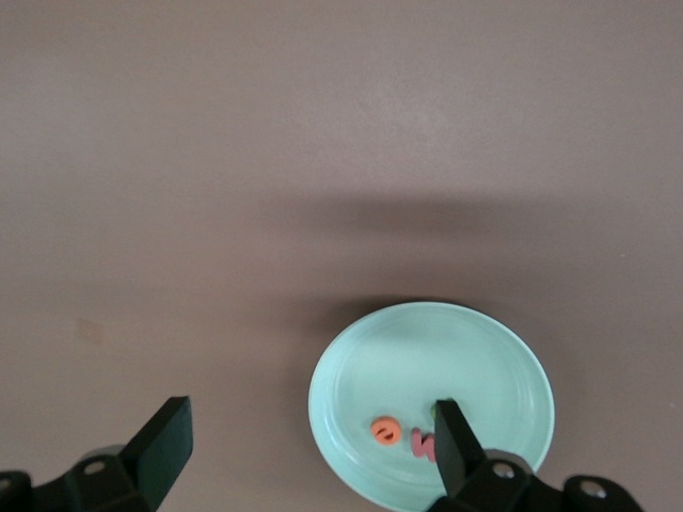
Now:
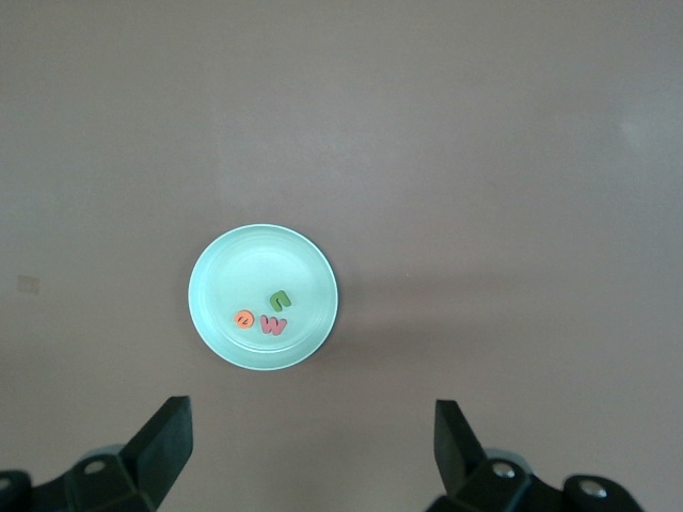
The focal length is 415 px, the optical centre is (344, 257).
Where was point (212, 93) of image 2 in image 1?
[379, 66]
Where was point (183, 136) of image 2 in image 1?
[321, 137]
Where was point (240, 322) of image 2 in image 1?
[381, 436]
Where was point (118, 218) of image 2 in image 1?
[212, 256]
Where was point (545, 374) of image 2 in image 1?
out of view
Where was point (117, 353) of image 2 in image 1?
[200, 439]
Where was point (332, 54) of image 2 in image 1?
out of view
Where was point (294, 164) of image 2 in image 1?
[505, 202]
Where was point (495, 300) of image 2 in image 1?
out of view
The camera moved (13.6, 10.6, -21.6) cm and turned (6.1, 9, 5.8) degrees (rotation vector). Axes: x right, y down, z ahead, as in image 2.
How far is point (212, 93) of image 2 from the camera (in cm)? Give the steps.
In image 1: (379, 66)
Lens distortion: small
Without the rotation = (379, 66) rotated by (-6.1, -9, -5.8) degrees = (297, 118)
Disparity in x = 297 - 212 = 85 px
Pixels from centre = 297 - 344 = -47 px
Depth = (focal length · move right - pixels from centre · move ahead) / disparity = (415 · 13.6 - (-47) · (-21.6)) / 85 = (5644 - 1015.2) / 85 = 4628.8 / 85 = 54.5 cm
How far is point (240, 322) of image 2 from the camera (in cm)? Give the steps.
In image 1: (381, 436)
Lens distortion: small
Without the rotation = (381, 436) rotated by (-6.1, -9, -5.8) degrees = (337, 488)
Disparity in y = 488 - 322 = 166 px
Pixels from centre = 488 - 257 = 231 px
Depth = (focal length · move down - pixels from centre · move ahead) / disparity = (415 · 10.6 - 231 · (-21.6)) / 166 = (4399 - (-4989.6)) / 166 = 9388.6 / 166 = 56.6 cm
